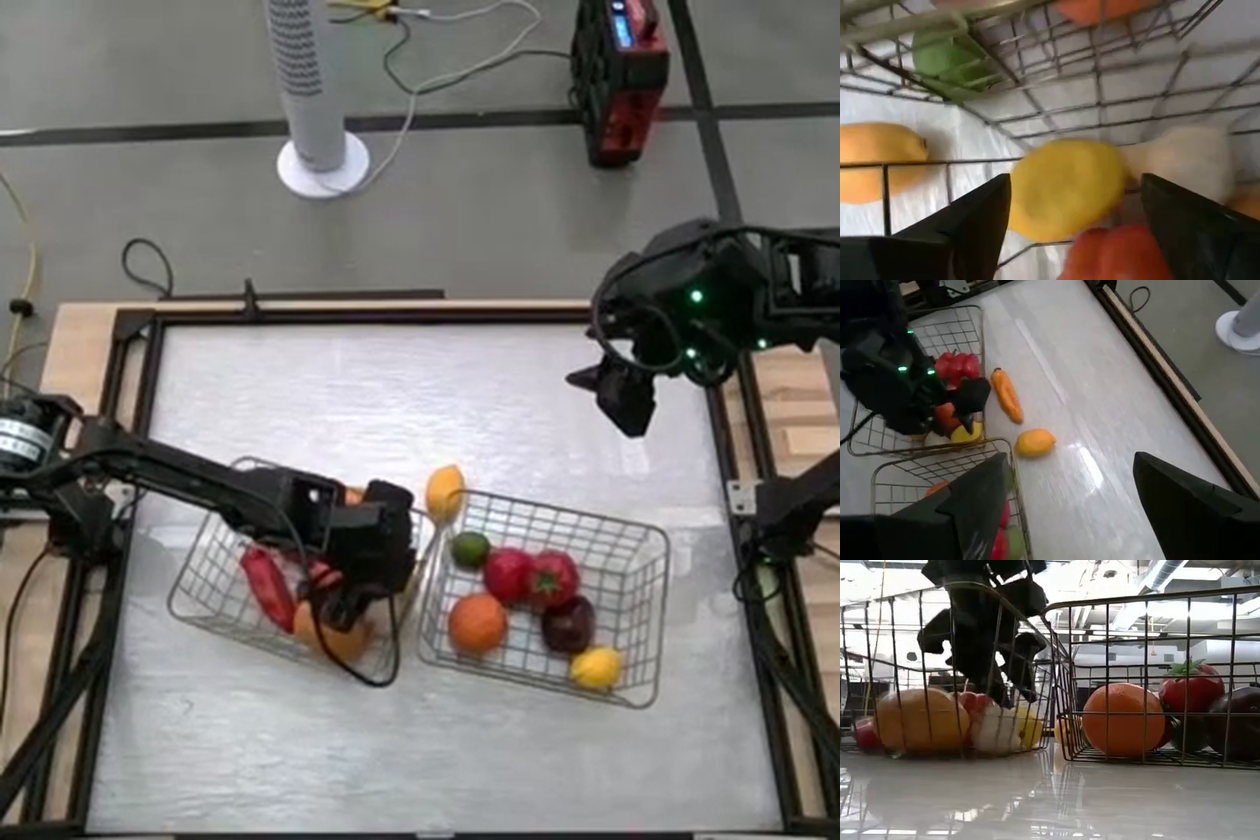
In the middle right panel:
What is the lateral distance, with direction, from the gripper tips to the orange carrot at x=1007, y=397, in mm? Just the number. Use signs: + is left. 94
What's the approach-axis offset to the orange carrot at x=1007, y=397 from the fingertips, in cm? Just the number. 41.3
